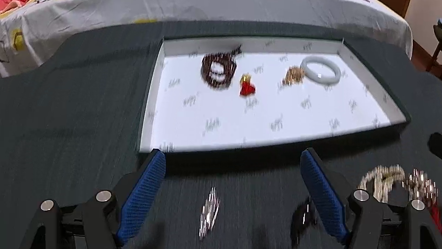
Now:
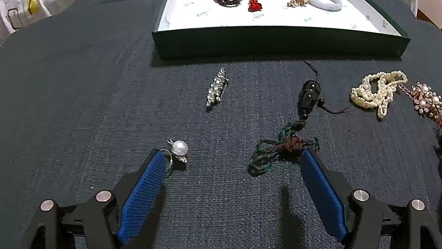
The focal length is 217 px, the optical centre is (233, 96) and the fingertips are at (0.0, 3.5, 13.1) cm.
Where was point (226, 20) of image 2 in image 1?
[216, 112]
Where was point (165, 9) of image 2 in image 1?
[148, 97]
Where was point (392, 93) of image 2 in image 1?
[387, 193]
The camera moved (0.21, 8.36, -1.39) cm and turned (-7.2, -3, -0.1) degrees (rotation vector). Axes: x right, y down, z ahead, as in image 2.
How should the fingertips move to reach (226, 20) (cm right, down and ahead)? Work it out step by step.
Match in image 1: (216, 112)
Lens distortion: small
Corrected for the turn = (216, 112) rotated by (7.2, 3, 0.1) degrees = (227, 85)
Disparity in y = 85 - 20 = 65 px
Pixels from centre = 85 - 96 = -11 px
Depth = (focal length * move down - pixels from centre * move ahead) / disparity = (217 * 8.36 - (-11) * (-1.39)) / 65 = (1814.12 - 15.29) / 65 = 1798.83 / 65 = 27.7 cm
Right of the camera ~ -1.0 cm
Down from the camera ~ -10.2 cm
Offset = (right, down, depth) - fingertips = (-1.0, -10.2, 27.7) - (0.0, 3.5, 13.1) = (-1.0, -13.7, 14.6) cm
If I closed now, would that point be between the fingertips? no
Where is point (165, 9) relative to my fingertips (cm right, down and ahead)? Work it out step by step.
Match in image 1: (148, 97)
Lens distortion: too large to triangulate
Estimated depth ~ 24.1 cm
Right of the camera ~ -8.4 cm
Down from the camera ~ -10.6 cm
Offset = (right, down, depth) - fingertips = (-8.4, -10.6, 24.1) - (0.0, 3.5, 13.1) = (-8.4, -14.1, 11.0) cm
If I closed now, would that point be between the fingertips? no
